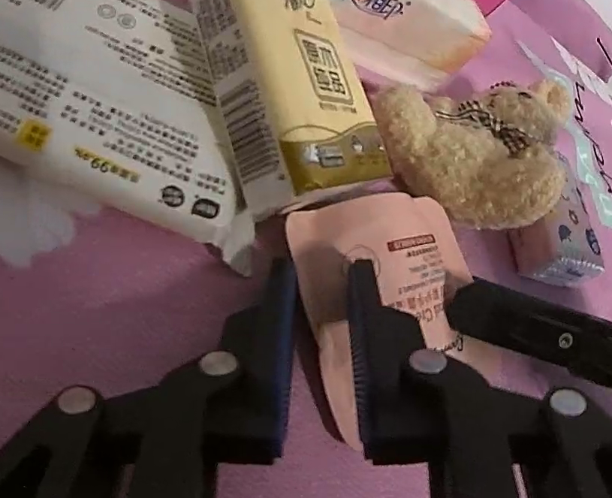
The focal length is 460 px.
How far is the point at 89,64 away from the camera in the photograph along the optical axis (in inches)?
4.34

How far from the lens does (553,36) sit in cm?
47.3

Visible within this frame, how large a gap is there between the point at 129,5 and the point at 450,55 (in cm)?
13.7

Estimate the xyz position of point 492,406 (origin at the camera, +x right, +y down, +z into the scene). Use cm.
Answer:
(3.0, 2.7, 6.9)

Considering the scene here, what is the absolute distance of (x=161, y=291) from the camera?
0.371 ft

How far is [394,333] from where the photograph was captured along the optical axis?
0.09 meters

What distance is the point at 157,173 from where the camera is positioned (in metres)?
0.11

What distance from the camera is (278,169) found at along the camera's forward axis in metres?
0.11

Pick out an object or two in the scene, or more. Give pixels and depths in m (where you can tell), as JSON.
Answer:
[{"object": "yellow tissue pack", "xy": [280, 78], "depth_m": 0.109}, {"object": "pink hand-cream tube", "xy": [387, 278]}, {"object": "beige teddy bear", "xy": [479, 149], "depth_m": 0.157}, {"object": "floral pink tissue pack", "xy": [562, 239], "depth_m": 0.181}]

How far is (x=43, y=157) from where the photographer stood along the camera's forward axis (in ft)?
0.32

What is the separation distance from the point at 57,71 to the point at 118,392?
0.270 ft

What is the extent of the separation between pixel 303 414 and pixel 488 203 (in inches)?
3.86

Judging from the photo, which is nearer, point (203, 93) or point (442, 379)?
point (442, 379)

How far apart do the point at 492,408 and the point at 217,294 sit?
0.08 metres

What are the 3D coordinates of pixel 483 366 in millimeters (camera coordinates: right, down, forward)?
(62, 44, 153)

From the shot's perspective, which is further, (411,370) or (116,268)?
(116,268)

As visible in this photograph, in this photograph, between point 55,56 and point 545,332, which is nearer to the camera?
point 55,56

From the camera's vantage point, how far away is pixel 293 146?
0.364 ft
